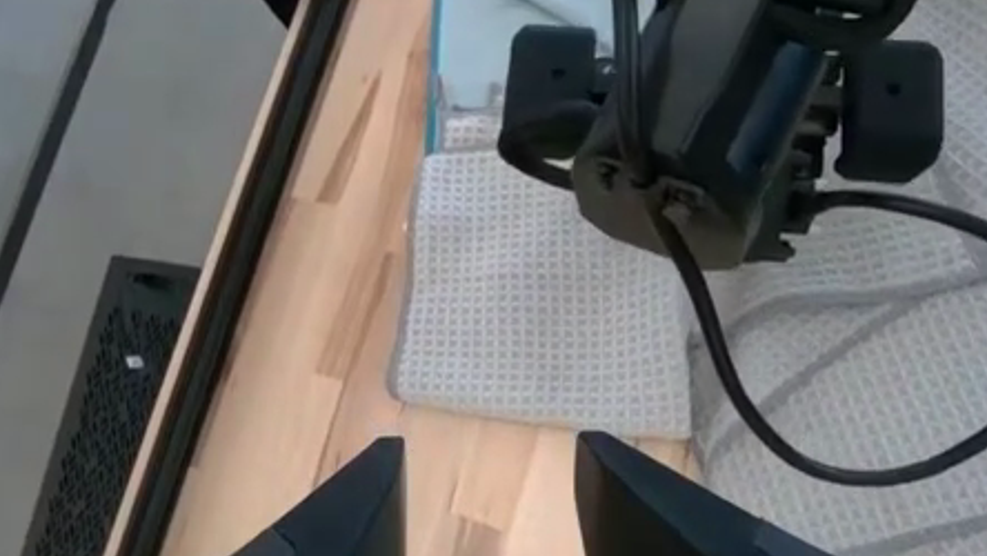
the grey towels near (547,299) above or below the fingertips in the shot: above
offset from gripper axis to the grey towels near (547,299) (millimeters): 65 right; 69 down
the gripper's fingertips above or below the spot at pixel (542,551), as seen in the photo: above
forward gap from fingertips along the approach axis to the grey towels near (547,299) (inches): 12.6
